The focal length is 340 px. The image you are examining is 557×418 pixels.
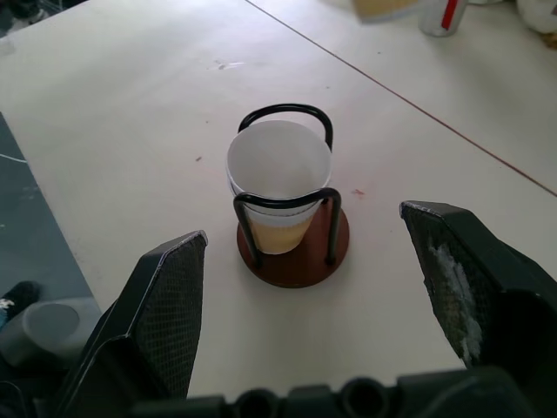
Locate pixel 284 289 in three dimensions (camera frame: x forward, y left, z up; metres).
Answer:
(0.287, -0.008, -0.067)

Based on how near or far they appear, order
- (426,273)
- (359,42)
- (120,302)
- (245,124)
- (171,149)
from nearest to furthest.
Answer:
(120,302)
(426,273)
(245,124)
(171,149)
(359,42)

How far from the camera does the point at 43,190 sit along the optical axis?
34.8 cm

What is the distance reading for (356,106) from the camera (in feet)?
1.32

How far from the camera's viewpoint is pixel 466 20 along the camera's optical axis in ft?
1.57

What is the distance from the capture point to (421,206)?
0.09 m

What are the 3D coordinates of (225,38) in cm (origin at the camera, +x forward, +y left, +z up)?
(47.8, 6.8, 23.7)

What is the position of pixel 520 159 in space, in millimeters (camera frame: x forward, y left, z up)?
(353, -256, 51)

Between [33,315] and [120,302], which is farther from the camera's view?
[33,315]

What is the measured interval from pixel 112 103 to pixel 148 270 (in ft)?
1.33

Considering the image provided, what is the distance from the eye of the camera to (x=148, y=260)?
0.251 ft

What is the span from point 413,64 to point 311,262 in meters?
0.31

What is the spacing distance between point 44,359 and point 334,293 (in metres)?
0.36

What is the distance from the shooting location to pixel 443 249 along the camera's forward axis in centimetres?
7.7

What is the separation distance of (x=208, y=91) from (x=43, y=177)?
0.20 meters

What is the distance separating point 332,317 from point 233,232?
11.3 cm

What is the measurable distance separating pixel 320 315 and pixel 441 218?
216 millimetres

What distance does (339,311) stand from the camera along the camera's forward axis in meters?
0.28

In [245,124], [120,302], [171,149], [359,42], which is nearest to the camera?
[120,302]

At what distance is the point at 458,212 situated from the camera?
0.08 meters

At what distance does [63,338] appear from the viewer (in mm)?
419

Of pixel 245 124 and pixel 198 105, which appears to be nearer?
pixel 245 124

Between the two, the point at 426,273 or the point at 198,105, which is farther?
the point at 198,105
